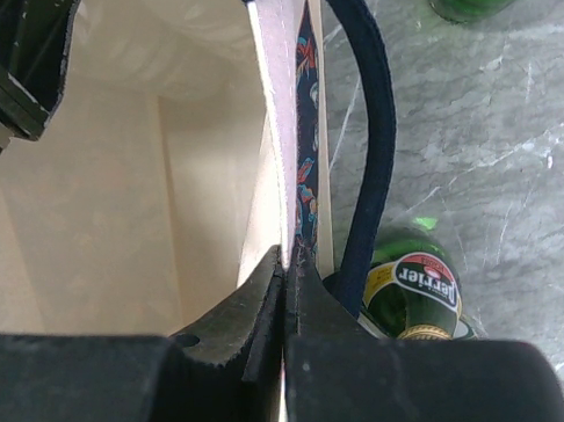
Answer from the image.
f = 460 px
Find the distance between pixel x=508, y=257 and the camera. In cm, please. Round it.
35 centimetres.

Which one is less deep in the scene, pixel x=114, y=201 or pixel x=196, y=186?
Pixel x=114, y=201.

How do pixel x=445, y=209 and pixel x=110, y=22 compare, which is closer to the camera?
Pixel x=110, y=22.

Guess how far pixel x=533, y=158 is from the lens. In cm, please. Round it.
33 centimetres.

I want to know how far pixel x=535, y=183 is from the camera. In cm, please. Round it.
33 centimetres.

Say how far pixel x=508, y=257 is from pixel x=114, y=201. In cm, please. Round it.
30 centimetres.

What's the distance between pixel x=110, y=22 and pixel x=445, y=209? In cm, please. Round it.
26 centimetres.

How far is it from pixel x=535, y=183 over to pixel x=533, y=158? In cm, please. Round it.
2 centimetres.

